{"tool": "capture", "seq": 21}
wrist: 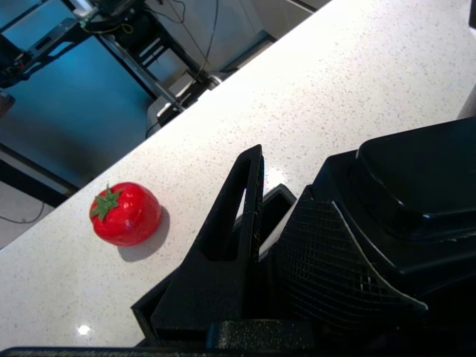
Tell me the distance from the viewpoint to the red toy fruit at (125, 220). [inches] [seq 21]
15.1
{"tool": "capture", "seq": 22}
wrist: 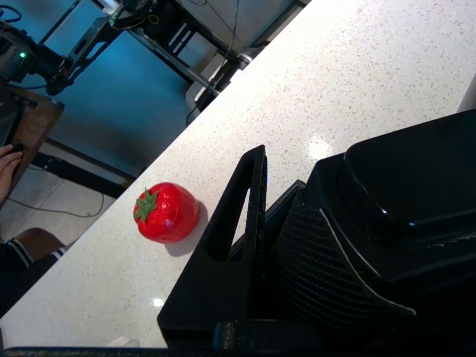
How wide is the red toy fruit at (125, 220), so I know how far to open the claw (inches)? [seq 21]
2.9
